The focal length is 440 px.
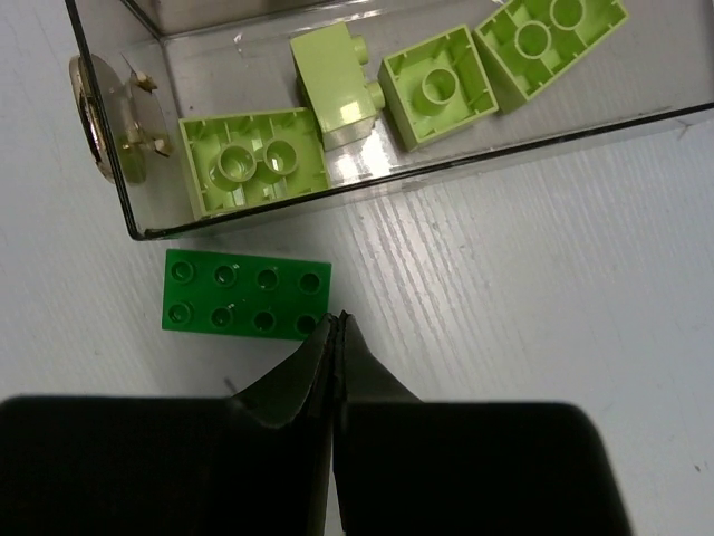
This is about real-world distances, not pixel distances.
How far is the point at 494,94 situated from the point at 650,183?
8.1cm

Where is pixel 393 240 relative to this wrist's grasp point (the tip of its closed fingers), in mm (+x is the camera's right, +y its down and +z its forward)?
(21, -30, 30)

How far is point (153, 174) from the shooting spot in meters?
0.128

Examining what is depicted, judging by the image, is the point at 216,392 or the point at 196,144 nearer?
the point at 196,144

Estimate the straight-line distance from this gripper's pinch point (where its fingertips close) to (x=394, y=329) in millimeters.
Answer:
40

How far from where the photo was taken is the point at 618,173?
7.18 inches

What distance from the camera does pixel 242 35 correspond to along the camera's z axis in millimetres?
168

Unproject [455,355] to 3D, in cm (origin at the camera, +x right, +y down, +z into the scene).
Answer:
(4.2, 3.4, 18.5)

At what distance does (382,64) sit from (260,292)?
0.093m

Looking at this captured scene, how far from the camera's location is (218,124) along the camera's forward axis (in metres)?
0.146

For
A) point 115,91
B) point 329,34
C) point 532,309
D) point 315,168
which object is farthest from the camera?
point 532,309

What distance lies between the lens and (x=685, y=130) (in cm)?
18.3

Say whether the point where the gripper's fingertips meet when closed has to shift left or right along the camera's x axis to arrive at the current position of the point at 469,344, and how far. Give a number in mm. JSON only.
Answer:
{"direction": "right", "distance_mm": 54}

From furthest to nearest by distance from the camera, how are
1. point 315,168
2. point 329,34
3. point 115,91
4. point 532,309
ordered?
point 532,309 → point 315,168 → point 329,34 → point 115,91

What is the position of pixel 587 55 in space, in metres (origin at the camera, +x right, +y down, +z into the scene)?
(0.094, -0.090, 0.177)

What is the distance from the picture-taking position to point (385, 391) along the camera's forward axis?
0.083m

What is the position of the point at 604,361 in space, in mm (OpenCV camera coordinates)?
(108, 38, 189)

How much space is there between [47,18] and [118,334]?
12.4 centimetres

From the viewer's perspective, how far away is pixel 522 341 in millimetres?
186

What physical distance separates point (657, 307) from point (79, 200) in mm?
245

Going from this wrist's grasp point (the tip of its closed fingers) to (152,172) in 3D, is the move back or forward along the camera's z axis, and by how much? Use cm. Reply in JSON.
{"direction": "back", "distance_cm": 2.2}

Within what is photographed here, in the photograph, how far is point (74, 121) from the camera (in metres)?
0.169

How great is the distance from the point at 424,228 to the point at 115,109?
0.378ft

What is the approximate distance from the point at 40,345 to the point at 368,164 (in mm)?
151

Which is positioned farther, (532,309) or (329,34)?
(532,309)

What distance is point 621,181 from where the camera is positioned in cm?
18.3

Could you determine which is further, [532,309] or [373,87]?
[532,309]
